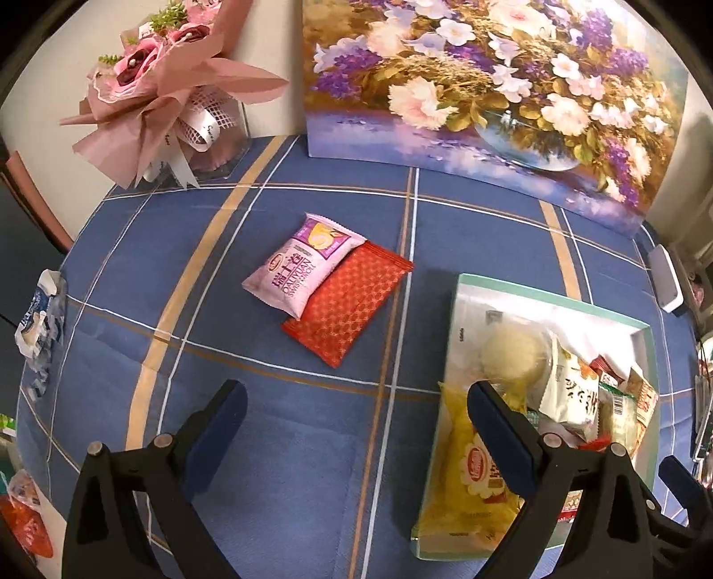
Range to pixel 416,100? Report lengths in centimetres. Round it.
26 centimetres
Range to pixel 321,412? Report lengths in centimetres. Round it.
20 centimetres
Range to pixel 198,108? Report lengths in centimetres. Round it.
21 centimetres
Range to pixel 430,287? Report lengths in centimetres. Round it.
25 centimetres
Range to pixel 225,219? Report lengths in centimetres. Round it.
30 centimetres
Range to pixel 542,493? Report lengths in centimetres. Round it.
4 centimetres
